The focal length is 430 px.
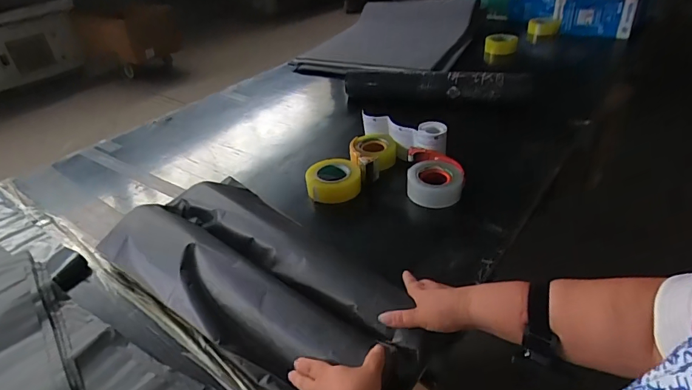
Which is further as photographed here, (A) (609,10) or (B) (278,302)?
(A) (609,10)

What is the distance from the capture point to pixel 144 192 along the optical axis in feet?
3.49

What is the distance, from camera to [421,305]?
567 mm

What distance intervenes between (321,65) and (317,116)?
310 millimetres

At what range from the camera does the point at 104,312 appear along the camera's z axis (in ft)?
2.46

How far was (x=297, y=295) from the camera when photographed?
0.64 meters

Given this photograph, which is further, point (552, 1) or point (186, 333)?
point (552, 1)

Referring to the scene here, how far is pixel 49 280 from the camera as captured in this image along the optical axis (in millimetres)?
796

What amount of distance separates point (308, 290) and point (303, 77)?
111.4 cm

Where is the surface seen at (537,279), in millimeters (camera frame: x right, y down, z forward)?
(347, 152, 781)

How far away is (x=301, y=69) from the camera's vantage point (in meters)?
1.61

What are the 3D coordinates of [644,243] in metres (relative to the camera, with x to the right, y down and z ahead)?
(0.533, 0.087, 0.769)

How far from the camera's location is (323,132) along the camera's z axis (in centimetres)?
125.4

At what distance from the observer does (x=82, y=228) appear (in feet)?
3.19

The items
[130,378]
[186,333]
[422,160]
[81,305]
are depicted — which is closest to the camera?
[130,378]

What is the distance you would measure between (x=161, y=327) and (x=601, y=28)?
1.83 meters

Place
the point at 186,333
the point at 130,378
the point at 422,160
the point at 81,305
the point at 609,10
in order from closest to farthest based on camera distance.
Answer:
the point at 130,378, the point at 186,333, the point at 81,305, the point at 422,160, the point at 609,10

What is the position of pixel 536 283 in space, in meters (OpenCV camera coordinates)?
(0.345, 0.161, 0.780)

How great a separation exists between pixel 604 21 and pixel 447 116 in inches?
36.18

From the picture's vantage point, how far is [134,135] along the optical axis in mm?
1319

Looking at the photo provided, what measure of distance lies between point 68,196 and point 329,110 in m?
0.78

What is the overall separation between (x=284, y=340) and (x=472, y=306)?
258 millimetres
